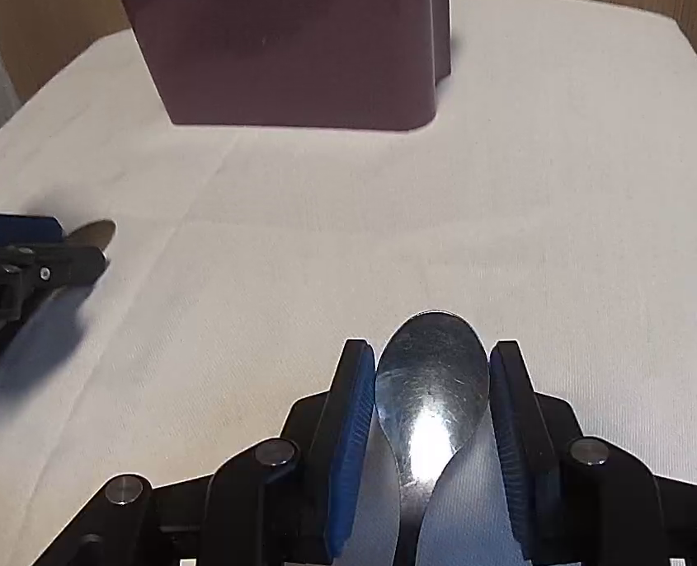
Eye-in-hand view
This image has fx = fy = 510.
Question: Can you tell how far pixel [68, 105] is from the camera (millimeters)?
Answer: approx. 384 millimeters

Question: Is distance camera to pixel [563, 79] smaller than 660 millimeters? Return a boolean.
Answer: true

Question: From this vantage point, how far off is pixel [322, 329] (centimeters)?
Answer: approx. 19.1 centimeters

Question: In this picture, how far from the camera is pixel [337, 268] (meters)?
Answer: approx. 0.208 meters

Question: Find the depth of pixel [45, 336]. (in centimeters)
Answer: approx. 21.2 centimeters

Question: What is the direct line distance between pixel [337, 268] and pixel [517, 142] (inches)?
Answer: approx. 4.5 inches

